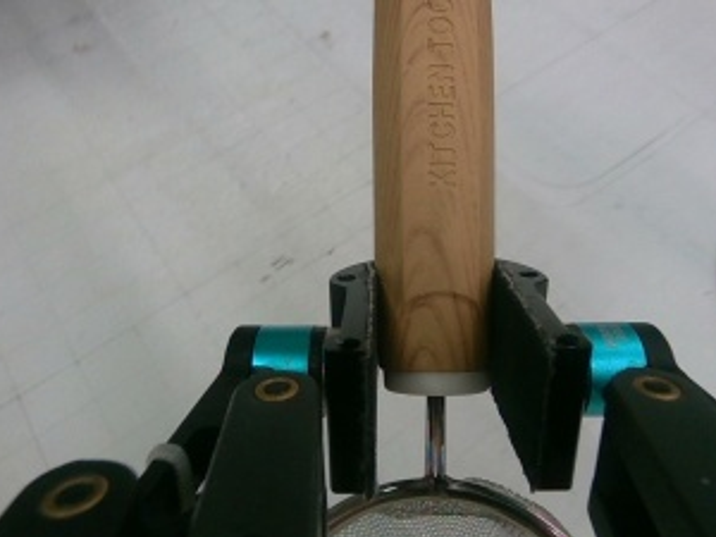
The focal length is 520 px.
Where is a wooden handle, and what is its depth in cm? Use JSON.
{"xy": [433, 125], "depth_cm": 9.7}
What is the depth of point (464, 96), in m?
0.098
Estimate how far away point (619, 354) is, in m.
0.075
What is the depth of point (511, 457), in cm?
18.1
